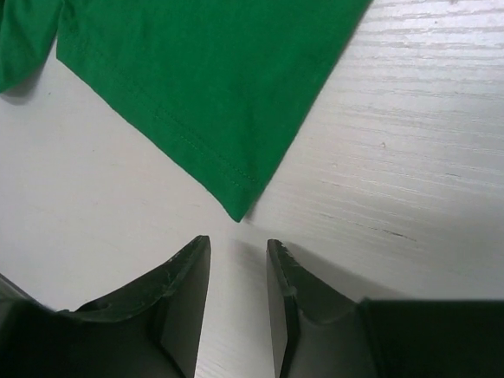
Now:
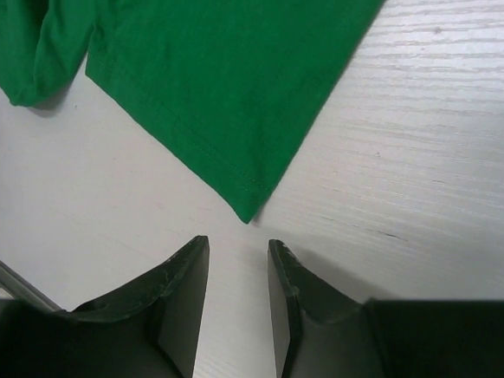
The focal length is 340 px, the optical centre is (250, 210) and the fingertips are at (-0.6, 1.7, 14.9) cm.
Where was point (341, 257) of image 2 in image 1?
[342, 257]
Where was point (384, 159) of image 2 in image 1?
[391, 149]
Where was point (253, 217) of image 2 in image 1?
[245, 214]
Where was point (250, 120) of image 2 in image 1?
[239, 106]
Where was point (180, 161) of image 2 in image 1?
[164, 153]
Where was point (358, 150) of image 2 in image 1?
[361, 140]
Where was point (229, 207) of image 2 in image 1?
[219, 204]
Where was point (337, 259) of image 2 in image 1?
[337, 260]
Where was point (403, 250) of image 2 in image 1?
[411, 250]
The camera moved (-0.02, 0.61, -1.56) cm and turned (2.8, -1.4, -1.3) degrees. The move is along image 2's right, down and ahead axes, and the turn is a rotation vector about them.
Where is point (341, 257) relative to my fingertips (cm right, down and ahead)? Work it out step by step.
Same point in image 1: (342, 257)
Lens distortion: small
Without the rotation = (342, 257) rotated by (-2.8, 1.4, 1.3) degrees = (350, 277)
Disparity in y = 277 - 257 = 20 px
Pixels from centre = 277 - 210 = 67 px
Depth = (focal length * move down - pixels from centre * move ahead) / disparity = (340 * 0.61 - 67 * (-1.56)) / 20 = (207.4 - (-104.52)) / 20 = 311.92 / 20 = 15.6 cm
Right of the camera = (x - centre x) * depth / focal length = (341 - 250) * 15.6 / 340 = 4.2 cm
Down from the camera = (y - centre y) * depth / focal length = (257 - 210) * 15.6 / 340 = 2.2 cm
From the fingertips = (right, down, depth) - fingertips = (4.2, 2.2, 15.6) - (-0.6, 1.7, 14.9) = (4.8, 0.5, 0.7) cm
Between the fingers? maybe
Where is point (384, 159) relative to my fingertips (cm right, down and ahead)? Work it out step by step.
Same point in image 1: (391, 149)
Lens distortion: small
Without the rotation = (391, 149) rotated by (-2.8, 1.4, 1.3) degrees = (401, 169)
Disparity in x = 401 - 384 = 17 px
Pixels from centre = 401 - 250 = 151 px
Depth = (focal length * move right - pixels from centre * move ahead) / disparity = (340 * (-0.02) - 151 * (-1.56)) / 17 = (-6.8 - (-235.56)) / 17 = 228.76 / 17 = 13.5 cm
Right of the camera = (x - centre x) * depth / focal length = (384 - 250) * 13.5 / 340 = 5.3 cm
Down from the camera = (y - centre y) * depth / focal length = (159 - 210) * 13.5 / 340 = -2.0 cm
From the fingertips = (right, down, depth) - fingertips = (5.3, -2.0, 13.5) - (-0.6, 1.7, 14.9) = (5.9, -3.7, -1.4) cm
Between the fingers? no
